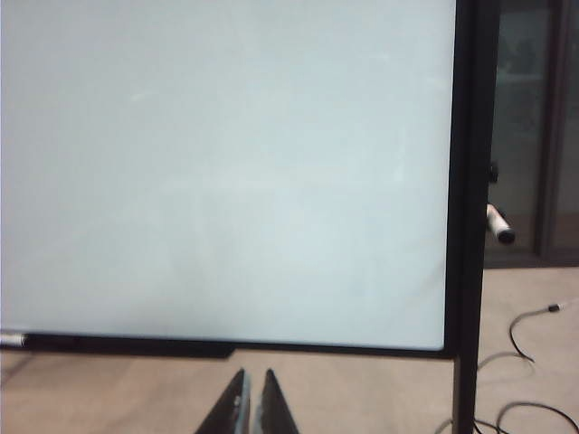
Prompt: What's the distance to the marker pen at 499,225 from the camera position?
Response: 41.1 cm

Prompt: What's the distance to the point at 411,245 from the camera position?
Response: 47.5 cm

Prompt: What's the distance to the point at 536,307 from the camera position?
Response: 172.1 cm

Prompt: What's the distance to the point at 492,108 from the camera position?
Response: 39.6 cm

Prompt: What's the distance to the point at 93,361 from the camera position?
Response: 170.1 cm

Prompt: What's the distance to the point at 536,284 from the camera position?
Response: 188.9 cm

